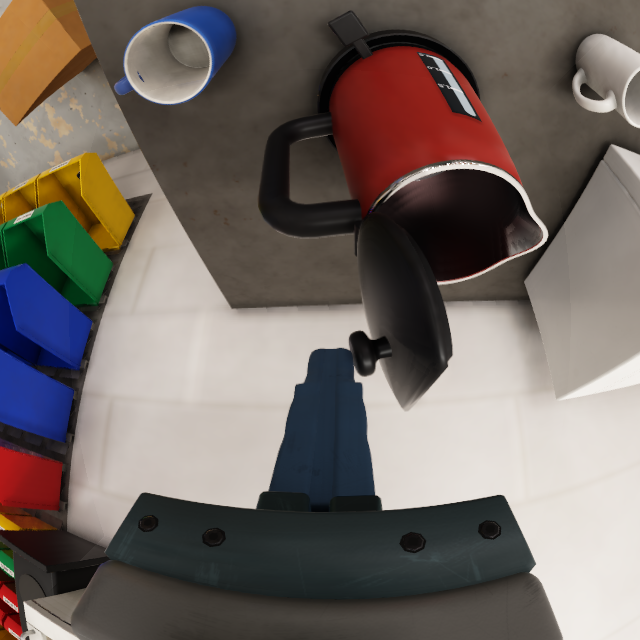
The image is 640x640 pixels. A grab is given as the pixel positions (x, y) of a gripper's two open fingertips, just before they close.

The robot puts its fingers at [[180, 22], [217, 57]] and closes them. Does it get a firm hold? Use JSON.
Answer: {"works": false, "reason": "too_narrow"}

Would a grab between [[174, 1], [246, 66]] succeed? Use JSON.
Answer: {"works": false, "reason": "slips"}

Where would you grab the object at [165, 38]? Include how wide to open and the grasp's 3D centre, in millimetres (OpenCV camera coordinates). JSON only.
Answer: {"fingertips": [[176, 8], [225, 67]], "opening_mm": 90, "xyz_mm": [-119, -283, 216]}

